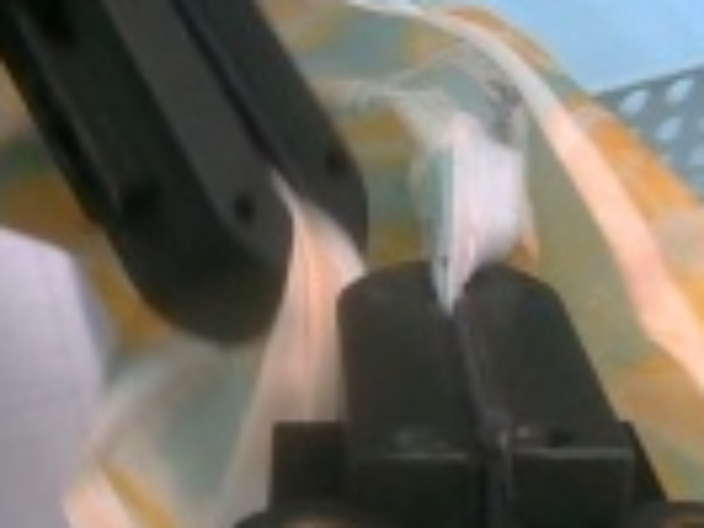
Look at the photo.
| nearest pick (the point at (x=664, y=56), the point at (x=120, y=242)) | point at (x=120, y=242) |
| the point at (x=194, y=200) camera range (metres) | 0.11 |
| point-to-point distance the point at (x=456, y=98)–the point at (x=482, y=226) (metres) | 0.03 |
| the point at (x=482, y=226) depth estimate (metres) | 0.12 |
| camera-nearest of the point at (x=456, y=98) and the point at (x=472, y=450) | point at (x=472, y=450) |
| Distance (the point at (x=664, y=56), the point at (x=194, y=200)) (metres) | 0.38 |
